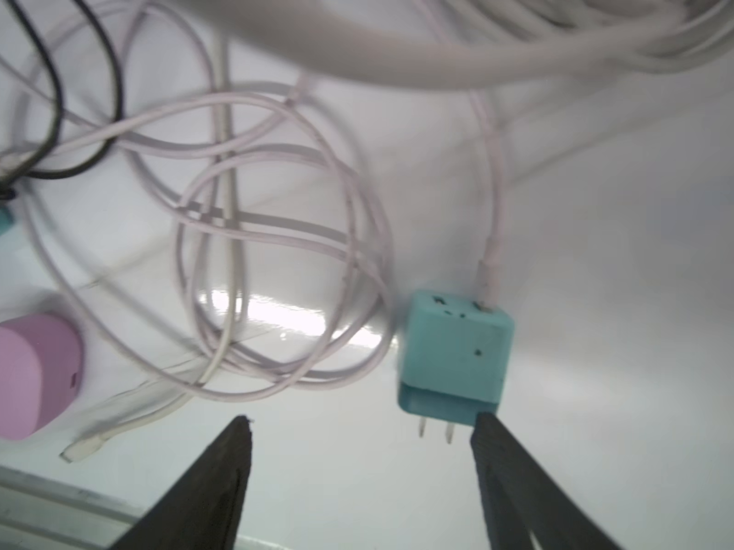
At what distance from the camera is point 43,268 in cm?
16.0

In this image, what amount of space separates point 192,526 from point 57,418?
7.52 inches

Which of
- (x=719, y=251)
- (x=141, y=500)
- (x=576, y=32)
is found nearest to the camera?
(x=576, y=32)

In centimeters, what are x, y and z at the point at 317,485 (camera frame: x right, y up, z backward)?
(-2.9, -11.0, -17.6)

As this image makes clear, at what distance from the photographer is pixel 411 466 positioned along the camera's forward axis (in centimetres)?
16.9

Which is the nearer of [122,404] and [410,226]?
[410,226]

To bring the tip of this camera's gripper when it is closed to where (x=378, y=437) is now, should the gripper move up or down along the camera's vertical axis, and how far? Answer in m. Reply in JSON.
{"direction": "down", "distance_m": 0.033}

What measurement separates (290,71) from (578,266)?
15.2 centimetres

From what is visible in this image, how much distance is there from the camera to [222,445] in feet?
0.26

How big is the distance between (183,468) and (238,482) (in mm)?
128

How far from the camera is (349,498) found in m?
0.18

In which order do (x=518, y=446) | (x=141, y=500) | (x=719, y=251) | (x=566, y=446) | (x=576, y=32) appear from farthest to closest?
1. (x=141, y=500)
2. (x=566, y=446)
3. (x=719, y=251)
4. (x=576, y=32)
5. (x=518, y=446)

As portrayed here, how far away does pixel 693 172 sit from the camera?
0.427ft

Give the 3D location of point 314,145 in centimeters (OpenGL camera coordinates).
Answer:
(-2.4, 5.5, -13.7)

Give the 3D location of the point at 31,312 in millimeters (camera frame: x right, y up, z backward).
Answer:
(-187, -20, -166)

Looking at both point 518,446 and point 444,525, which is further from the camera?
point 444,525

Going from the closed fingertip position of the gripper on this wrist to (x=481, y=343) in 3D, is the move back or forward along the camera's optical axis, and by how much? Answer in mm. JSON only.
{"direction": "forward", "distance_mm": 30}

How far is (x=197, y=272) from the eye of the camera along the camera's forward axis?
15.4 centimetres

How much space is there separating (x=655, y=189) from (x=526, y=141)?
5.7 centimetres

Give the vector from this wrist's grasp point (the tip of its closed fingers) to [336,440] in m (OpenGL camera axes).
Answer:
(-0.014, -0.036, -0.072)

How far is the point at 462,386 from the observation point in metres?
0.13

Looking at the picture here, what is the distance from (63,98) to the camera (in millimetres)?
122

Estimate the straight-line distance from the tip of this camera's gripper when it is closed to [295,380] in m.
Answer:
0.07

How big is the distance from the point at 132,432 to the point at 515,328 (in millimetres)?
219

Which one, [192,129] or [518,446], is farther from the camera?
[192,129]

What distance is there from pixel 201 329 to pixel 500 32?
7.36 inches

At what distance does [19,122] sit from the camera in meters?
0.14
